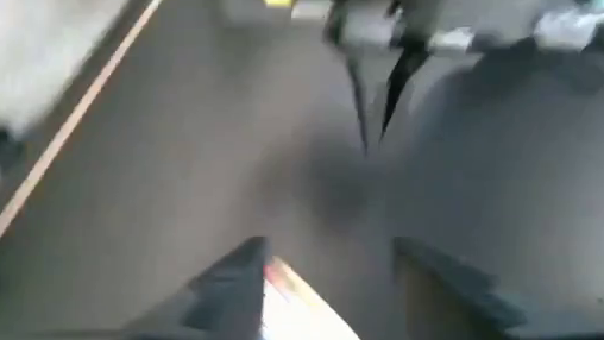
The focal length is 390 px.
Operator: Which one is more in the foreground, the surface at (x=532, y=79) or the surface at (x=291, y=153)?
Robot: The surface at (x=291, y=153)
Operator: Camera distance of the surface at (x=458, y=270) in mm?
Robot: ~81 mm
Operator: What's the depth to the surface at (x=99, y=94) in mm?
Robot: ~328 mm
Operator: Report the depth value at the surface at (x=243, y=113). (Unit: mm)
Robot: ~332 mm
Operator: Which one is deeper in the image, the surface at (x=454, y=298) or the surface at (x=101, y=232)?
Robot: The surface at (x=101, y=232)
